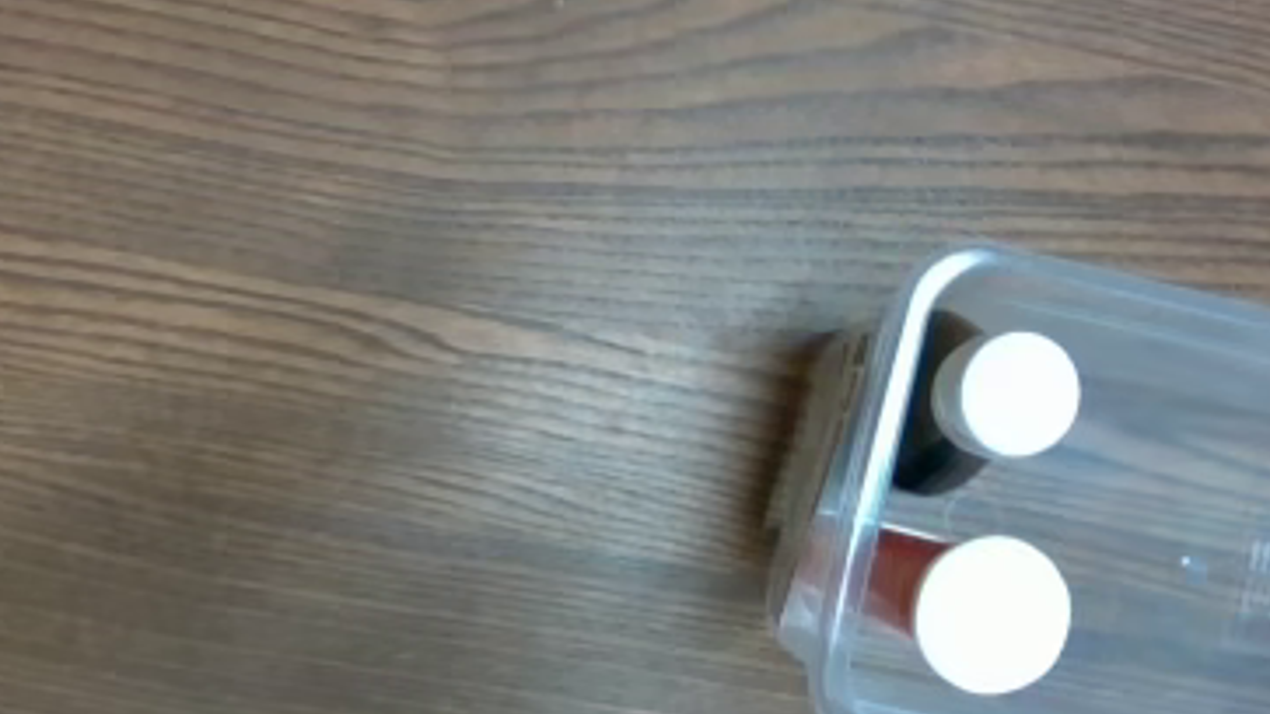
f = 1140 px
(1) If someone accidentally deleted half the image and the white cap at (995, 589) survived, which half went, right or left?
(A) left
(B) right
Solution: A
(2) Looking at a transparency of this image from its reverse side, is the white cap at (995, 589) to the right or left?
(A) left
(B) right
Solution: A
